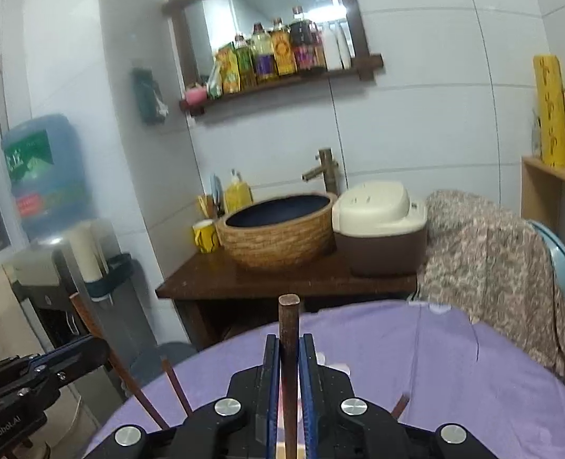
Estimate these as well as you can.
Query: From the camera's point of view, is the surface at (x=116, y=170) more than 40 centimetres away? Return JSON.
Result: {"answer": true}
